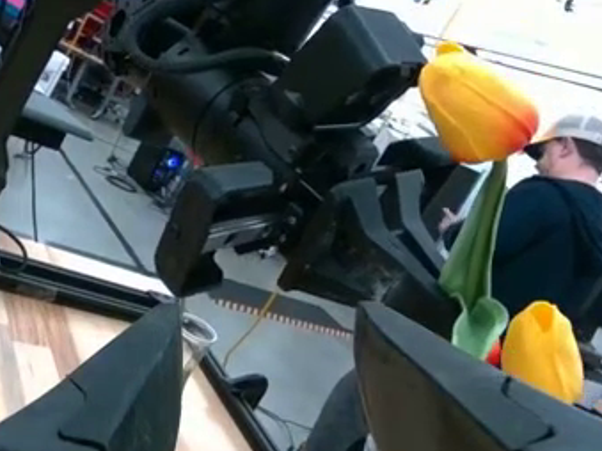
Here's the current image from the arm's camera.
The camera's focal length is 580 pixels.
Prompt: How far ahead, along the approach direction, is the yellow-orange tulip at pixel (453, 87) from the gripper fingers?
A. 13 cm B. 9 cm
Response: A. 13 cm

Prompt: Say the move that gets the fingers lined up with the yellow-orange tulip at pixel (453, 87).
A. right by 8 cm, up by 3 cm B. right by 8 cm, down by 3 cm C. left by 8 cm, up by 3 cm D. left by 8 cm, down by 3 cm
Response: A. right by 8 cm, up by 3 cm

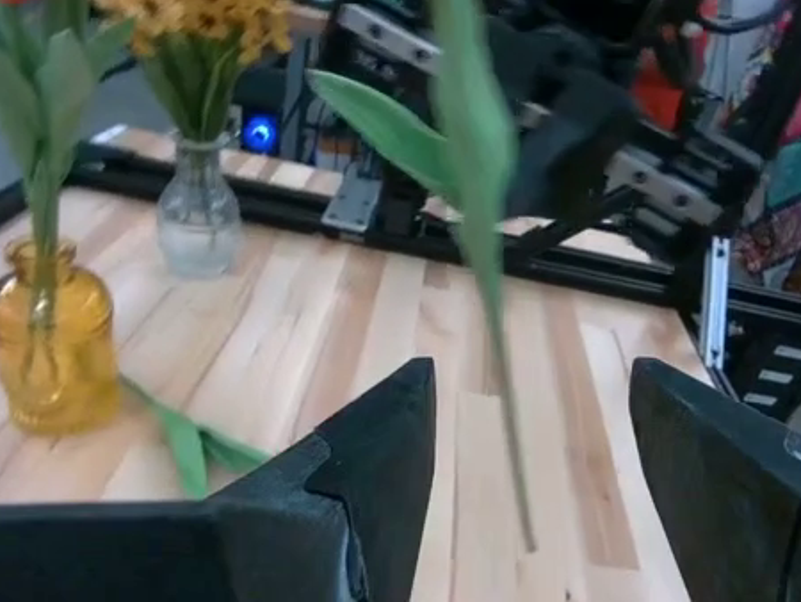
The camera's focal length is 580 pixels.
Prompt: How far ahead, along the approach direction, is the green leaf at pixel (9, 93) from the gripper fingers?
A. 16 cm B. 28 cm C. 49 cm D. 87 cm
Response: A. 16 cm

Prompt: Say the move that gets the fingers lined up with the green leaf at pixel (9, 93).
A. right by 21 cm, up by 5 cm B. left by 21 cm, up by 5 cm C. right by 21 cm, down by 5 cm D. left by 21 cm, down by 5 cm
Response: B. left by 21 cm, up by 5 cm

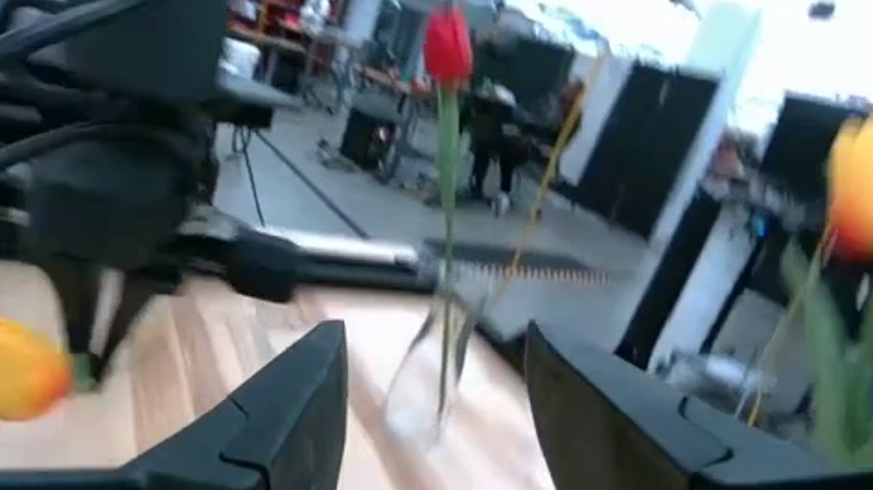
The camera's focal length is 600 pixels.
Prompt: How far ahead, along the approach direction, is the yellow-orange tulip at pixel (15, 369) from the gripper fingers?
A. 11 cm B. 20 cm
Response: A. 11 cm

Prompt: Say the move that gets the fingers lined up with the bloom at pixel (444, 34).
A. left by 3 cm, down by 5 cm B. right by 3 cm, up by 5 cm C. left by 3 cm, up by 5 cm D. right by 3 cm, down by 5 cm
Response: B. right by 3 cm, up by 5 cm

